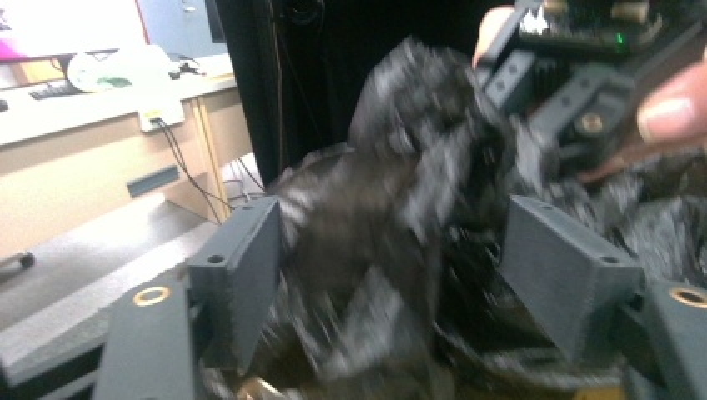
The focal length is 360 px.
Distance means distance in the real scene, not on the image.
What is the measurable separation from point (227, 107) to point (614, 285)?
180.5 centimetres

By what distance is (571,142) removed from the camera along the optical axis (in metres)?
0.136

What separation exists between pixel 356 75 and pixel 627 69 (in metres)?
1.424

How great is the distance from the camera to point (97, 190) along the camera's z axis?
1365mm

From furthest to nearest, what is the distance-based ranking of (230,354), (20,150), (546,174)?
1. (20,150)
2. (546,174)
3. (230,354)

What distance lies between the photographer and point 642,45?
132mm

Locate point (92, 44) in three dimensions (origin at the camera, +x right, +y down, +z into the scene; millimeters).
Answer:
(-1107, -662, 1519)

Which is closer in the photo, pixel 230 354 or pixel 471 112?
pixel 230 354

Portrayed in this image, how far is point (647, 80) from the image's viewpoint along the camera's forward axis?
12.7 centimetres

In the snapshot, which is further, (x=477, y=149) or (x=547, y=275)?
(x=477, y=149)

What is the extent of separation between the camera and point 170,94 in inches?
57.71

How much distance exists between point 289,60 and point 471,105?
1.464 meters

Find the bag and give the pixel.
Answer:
[392, 207]

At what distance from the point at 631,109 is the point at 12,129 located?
1.543 metres

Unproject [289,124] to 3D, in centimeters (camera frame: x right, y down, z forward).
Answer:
(-28.2, -33.3, 158.0)

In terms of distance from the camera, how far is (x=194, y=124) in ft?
5.216

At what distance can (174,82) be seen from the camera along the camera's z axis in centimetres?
152.7

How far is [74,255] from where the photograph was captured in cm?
170.8
